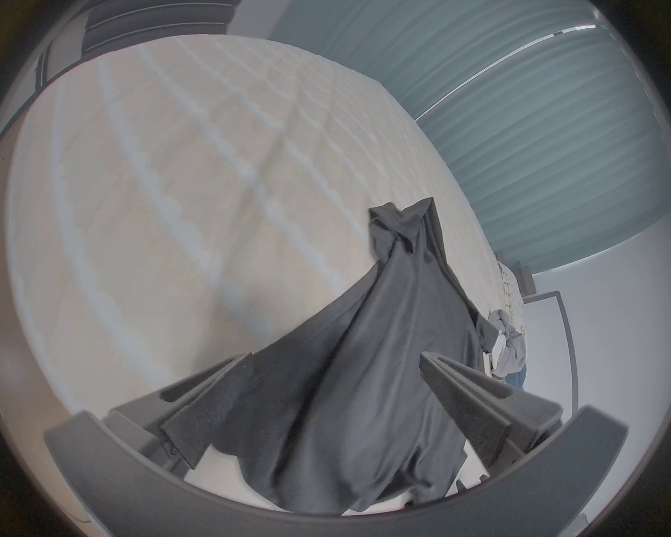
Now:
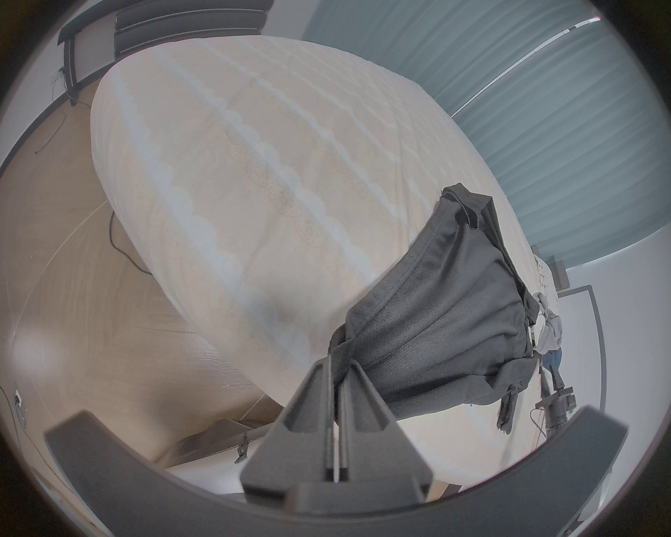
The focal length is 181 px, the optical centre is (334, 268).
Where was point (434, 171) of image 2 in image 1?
[336, 177]
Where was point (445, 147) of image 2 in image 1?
[381, 146]
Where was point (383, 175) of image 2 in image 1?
[207, 200]
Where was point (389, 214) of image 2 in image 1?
[191, 264]
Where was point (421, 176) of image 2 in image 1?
[299, 186]
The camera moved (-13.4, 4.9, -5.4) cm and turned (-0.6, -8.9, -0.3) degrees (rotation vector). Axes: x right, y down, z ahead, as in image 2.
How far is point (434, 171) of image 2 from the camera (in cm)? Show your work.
Same point in image 1: (336, 177)
Lens distortion: too large to triangulate
Estimated depth ≈ 26.0 cm
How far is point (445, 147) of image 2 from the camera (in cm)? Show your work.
Same point in image 1: (381, 146)
Lens distortion: too large to triangulate
Estimated depth ≈ 36.3 cm
